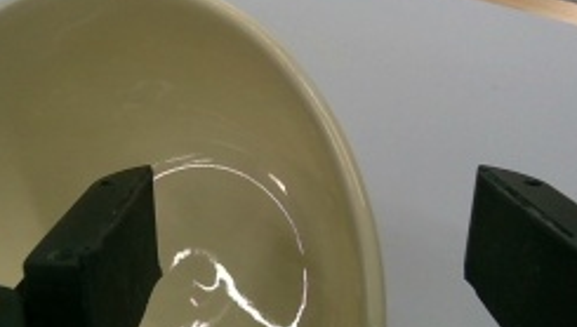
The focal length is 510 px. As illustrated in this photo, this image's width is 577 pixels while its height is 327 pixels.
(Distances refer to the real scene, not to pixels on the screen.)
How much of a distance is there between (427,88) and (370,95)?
0.117 ft

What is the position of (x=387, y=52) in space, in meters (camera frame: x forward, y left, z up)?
(0.337, -0.064, 0.072)

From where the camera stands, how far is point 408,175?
26.9 centimetres

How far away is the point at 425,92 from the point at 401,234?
10.5 cm

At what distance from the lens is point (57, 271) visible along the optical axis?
0.067 metres

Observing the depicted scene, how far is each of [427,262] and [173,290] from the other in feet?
0.377

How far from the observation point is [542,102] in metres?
0.308

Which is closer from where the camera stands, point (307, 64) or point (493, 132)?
point (493, 132)

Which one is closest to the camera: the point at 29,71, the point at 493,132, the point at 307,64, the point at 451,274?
the point at 29,71

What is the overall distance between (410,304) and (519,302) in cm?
14.1

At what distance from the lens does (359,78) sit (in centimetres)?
32.0

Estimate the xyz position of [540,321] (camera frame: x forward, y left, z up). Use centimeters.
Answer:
(8.1, -3.9, -2.5)

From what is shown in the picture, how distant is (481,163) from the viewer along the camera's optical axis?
10.86 inches

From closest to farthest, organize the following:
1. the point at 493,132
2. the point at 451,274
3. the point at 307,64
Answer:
the point at 451,274 → the point at 493,132 → the point at 307,64

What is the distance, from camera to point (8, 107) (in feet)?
0.512

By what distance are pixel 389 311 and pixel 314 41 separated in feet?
0.635

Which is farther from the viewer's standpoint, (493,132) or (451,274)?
(493,132)

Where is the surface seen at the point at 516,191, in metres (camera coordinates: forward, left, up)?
(0.090, -0.039, -0.005)

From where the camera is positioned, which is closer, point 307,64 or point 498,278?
point 498,278

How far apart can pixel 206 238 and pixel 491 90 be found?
0.206m

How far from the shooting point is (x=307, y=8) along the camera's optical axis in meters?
0.370

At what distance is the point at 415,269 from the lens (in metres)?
0.233

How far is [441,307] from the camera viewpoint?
0.221 meters
